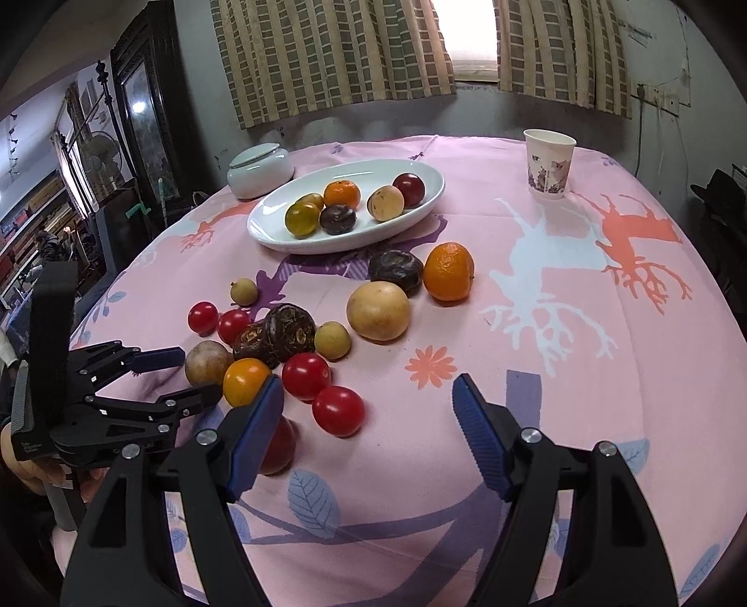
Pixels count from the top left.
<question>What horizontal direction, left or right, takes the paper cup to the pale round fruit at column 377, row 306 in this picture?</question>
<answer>left</answer>
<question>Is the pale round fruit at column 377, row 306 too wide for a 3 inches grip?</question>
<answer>no</answer>
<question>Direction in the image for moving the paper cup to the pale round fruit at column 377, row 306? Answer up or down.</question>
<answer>down</answer>
